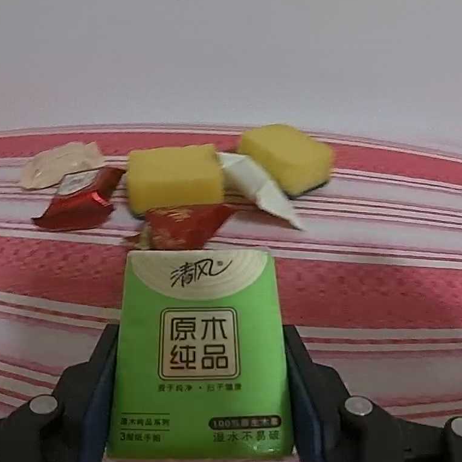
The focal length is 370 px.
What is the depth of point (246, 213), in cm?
26.7
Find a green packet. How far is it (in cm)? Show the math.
Position in the image: (202, 371)
Opposite edges: (117, 355), (284, 353)
Span in the image = sqrt((284 - 117)^2 + (355 - 353)^2) = 167 px
Physical span ≈ 4.4 cm
Distance from the camera = focal length * physical span / span in the image = 370 * 4.4 / 167 = 9.7 cm
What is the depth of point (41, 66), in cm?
35.7
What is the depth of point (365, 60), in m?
0.316
